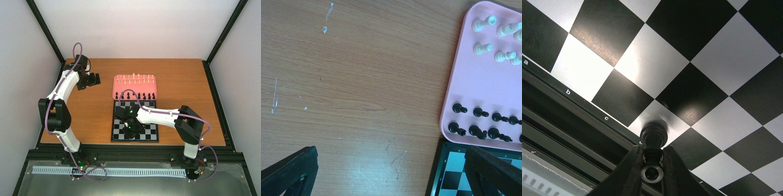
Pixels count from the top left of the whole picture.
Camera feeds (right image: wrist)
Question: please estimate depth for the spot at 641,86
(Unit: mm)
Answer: Depth: 100 mm.

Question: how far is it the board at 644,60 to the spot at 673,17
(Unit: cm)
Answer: Somewhere around 2.7 cm.

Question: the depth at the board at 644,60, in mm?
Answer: The board at 644,60 sits about 92 mm away.

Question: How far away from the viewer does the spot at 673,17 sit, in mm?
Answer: Approximately 80 mm.

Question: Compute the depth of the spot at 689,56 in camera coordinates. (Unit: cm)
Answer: About 8.7 cm from the camera.

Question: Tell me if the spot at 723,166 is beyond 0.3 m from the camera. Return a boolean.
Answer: false

